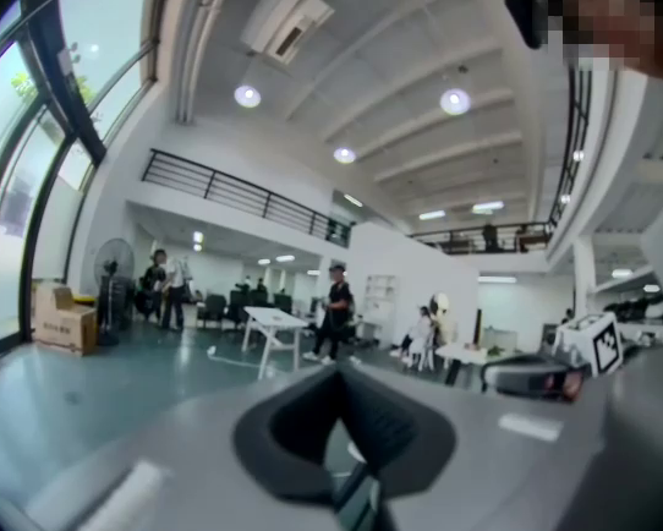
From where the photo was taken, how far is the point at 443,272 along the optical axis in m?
3.724

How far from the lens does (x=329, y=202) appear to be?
19.701ft

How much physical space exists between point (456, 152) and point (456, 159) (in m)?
0.478

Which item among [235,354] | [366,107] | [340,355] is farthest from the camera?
[366,107]

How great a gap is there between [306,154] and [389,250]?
3917 mm

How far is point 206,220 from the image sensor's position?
353.6 cm

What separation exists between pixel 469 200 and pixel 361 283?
20.085ft

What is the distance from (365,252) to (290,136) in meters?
4.237

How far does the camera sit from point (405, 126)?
4.503m

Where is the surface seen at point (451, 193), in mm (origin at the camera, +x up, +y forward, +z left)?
(3076, 6682, -5044)

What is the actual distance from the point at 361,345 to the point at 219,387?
3225 millimetres

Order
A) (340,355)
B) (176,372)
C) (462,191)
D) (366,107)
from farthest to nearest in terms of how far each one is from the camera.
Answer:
(462,191) > (366,107) > (340,355) > (176,372)

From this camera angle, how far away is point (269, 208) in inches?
185.00

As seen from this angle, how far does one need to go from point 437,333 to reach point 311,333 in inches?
116.09

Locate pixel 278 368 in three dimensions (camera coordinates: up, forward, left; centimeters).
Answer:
(-142.8, 228.2, 74.5)

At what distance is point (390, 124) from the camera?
464.5 centimetres

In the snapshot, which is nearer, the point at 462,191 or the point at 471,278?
the point at 471,278

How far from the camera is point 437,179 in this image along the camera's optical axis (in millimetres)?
6180

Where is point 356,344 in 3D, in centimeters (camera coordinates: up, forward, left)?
(-185.1, 405.8, -58.6)

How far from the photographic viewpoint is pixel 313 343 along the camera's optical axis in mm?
3884

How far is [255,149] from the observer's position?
4320mm

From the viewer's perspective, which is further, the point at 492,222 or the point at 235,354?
the point at 492,222

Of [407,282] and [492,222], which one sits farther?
[492,222]
